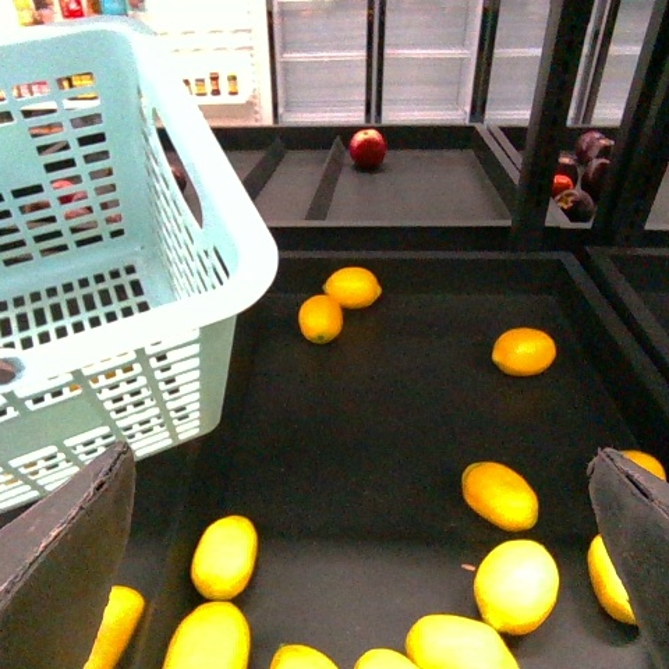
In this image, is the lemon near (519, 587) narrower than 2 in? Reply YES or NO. NO
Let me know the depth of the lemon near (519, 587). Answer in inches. 18.3 in
